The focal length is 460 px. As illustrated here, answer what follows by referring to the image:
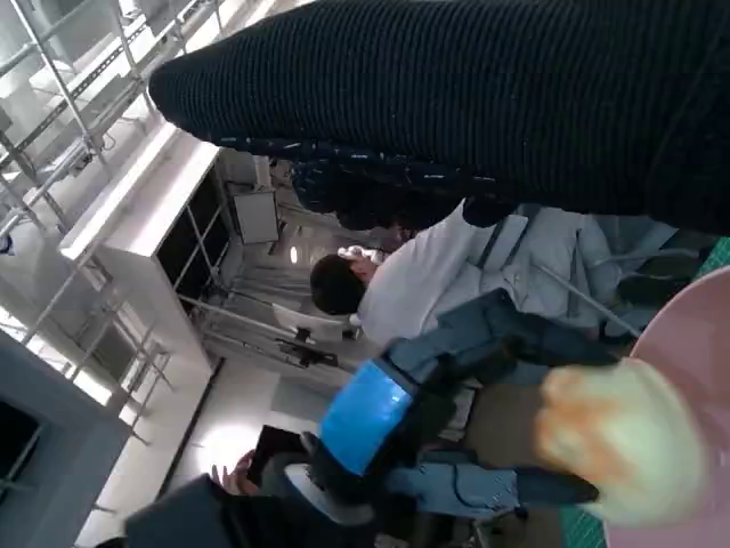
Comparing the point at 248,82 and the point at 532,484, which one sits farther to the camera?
the point at 532,484

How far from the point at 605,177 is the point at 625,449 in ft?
0.43

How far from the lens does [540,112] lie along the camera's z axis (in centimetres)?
10.4

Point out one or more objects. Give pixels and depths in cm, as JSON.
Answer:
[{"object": "bread", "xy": [616, 441], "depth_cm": 18.5}]

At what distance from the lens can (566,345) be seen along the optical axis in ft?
0.70

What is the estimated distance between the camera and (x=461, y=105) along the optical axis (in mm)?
108

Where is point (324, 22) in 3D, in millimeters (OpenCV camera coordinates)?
(-10, -62, 112)

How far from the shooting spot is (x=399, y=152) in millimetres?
113

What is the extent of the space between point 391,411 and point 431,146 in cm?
13.3

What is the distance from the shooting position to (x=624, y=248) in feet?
4.24

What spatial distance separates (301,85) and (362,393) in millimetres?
146

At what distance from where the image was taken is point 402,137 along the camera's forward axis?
11.1 centimetres

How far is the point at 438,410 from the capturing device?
8.58 inches

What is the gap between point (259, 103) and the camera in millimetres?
111

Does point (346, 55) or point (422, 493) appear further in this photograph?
point (422, 493)

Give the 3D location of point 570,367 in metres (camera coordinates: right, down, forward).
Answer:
(0.095, 0.043, 0.209)
